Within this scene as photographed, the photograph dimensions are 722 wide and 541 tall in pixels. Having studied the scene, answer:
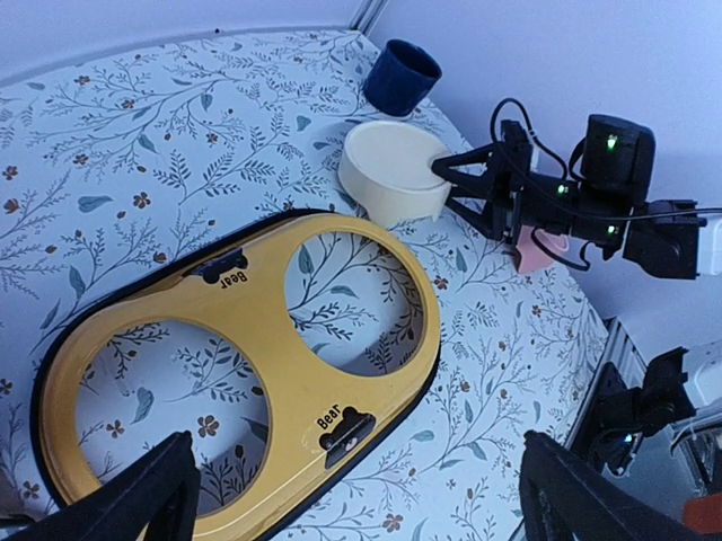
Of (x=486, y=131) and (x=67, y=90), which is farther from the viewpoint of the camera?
(x=486, y=131)

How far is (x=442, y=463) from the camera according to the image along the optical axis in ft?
1.029

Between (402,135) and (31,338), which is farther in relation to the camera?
(402,135)

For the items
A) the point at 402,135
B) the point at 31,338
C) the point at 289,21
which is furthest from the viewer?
the point at 289,21

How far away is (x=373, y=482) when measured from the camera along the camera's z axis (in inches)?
11.01

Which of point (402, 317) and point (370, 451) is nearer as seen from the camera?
point (370, 451)

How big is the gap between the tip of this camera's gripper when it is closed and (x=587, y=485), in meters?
0.058

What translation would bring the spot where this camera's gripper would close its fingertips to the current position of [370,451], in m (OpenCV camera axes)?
(0.010, 0.099, 0.193)

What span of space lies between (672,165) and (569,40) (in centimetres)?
23.7

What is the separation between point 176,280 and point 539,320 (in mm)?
432

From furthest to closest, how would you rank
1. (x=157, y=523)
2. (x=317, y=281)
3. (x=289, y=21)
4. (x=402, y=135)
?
(x=289, y=21), (x=402, y=135), (x=317, y=281), (x=157, y=523)

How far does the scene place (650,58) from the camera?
37.0 cm

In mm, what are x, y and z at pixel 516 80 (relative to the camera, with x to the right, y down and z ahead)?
(253, -295, 530)

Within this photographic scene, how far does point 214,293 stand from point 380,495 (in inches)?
8.14

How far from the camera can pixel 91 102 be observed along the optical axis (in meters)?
0.318

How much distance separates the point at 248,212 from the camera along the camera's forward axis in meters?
0.348

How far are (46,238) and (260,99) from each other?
288 millimetres

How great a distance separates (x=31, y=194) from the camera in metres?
0.251

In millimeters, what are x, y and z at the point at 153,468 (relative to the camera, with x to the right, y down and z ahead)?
(-46, 46, 71)

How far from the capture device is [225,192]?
0.346m

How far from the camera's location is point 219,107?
393mm

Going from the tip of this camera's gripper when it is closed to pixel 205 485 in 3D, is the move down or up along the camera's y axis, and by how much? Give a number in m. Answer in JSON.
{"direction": "down", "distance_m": 0.103}

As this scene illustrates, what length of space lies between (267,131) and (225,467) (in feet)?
1.112

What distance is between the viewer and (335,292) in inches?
13.79

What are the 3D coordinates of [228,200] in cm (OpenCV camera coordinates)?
(-12.1, -6.1, 34.4)

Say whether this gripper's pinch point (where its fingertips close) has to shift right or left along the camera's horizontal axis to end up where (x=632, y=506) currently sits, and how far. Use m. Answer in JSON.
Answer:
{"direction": "right", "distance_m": 0.053}

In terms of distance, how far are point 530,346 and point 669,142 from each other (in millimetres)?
358
